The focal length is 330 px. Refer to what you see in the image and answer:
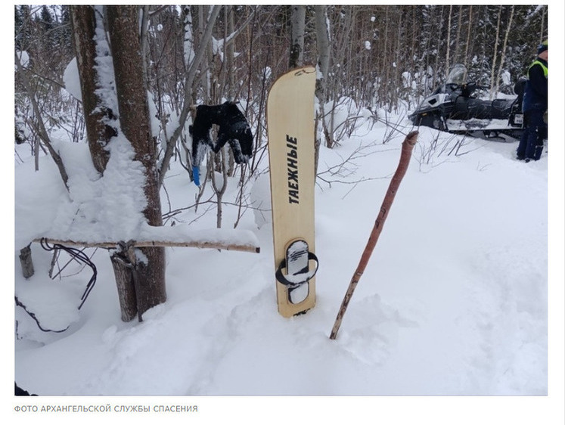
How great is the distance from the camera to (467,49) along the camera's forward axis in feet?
36.4

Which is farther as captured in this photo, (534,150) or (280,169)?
(534,150)

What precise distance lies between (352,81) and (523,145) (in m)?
4.59

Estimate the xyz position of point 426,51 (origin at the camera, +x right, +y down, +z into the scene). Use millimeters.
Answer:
(5819, -6474, 13312)

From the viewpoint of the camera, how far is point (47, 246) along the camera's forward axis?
1511 millimetres

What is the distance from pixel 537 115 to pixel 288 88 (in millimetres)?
4726

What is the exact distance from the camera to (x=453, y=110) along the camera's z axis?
19.9 ft

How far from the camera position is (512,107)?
535 centimetres

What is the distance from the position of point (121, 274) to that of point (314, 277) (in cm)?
95

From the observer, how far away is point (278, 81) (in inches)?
53.2

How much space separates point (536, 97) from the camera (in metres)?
4.43

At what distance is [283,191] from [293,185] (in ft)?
0.21

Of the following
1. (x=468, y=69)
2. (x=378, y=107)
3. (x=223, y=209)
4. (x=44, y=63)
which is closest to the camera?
(x=223, y=209)

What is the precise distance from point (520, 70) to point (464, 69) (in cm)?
764

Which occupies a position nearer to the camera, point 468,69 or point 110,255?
point 110,255

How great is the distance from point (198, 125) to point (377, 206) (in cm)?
187

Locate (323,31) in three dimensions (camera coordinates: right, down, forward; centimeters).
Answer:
(33, -148, 270)

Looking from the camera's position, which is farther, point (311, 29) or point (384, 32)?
point (384, 32)

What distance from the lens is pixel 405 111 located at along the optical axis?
35.2ft

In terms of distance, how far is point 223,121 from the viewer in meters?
1.57

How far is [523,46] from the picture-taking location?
496 inches

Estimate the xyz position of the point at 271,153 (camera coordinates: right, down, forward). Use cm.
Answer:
(-5, -26, 142)

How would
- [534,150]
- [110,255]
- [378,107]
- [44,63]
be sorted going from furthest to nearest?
1. [378,107]
2. [534,150]
3. [44,63]
4. [110,255]
